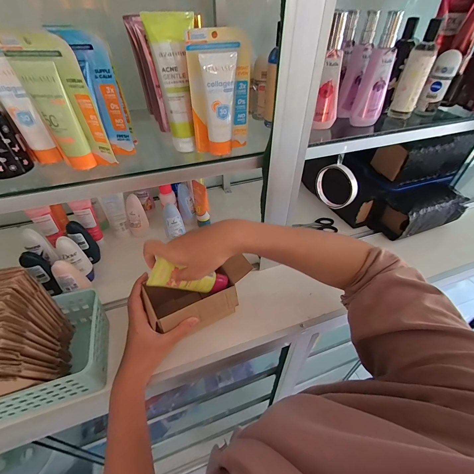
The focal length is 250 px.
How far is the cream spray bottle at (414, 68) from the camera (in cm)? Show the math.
Opposite edges: (438, 18), (396, 118)
True size: about 19.4 cm
Size in the image = sqrt((438 - 396)^2 + (118 - 18)^2) = 108 px
Distance from the camera = focal length * true size / size in the image = 250 * 19.4 / 108 = 44.9 cm
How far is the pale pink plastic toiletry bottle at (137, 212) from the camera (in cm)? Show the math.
Opposite edges: (131, 193), (142, 236)
True size: about 10.2 cm
Size in the image = sqrt((142 - 131)^2 + (236 - 193)^2) = 44 px
Distance from the camera = focal length * true size / size in the image = 250 * 10.2 / 44 = 58.0 cm
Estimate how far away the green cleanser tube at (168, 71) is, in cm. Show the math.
Opposite edges: (175, 11), (177, 151)
True size: about 19.0 cm
Size in the image = sqrt((177 - 175)^2 + (151 - 11)^2) = 140 px
Distance from the camera = focal length * true size / size in the image = 250 * 19.0 / 140 = 33.9 cm
